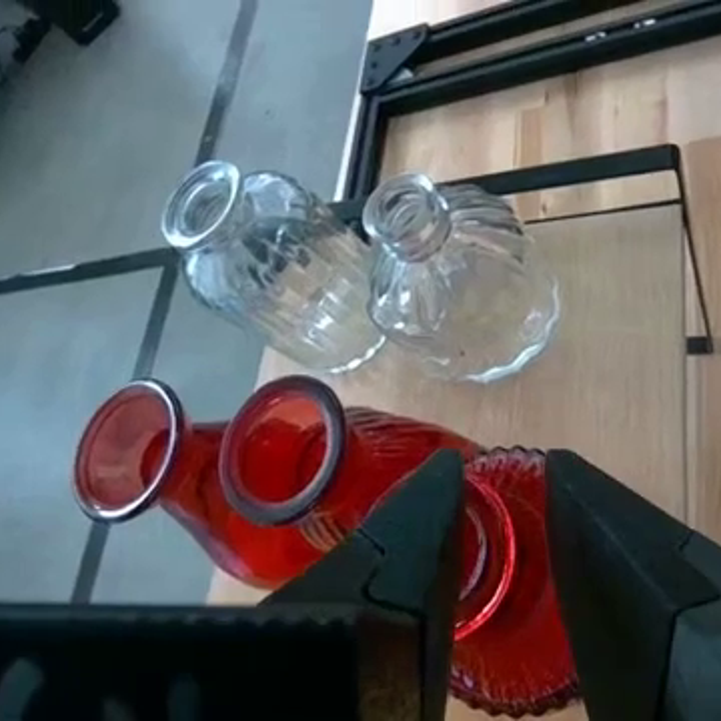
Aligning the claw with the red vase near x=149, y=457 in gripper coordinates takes 10 centimetres left and 3 centimetres down.
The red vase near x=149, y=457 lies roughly 13 centimetres from the fingertips.
